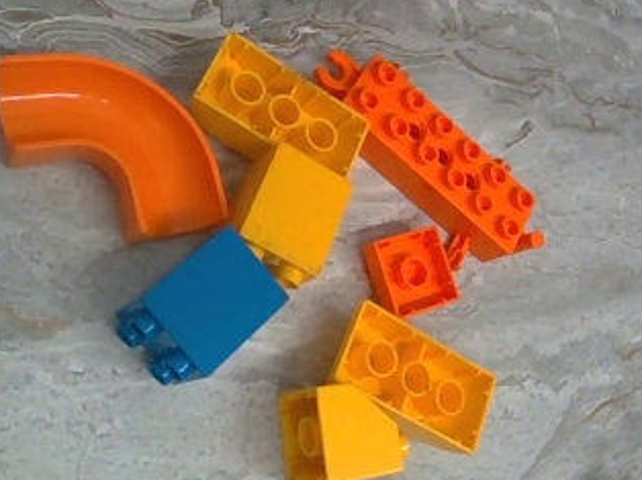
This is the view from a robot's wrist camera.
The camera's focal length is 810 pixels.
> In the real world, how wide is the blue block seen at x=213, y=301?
approximately 1.2in
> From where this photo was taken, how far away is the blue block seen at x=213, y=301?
approximately 9.8in
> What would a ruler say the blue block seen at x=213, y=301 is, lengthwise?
approximately 1.8in
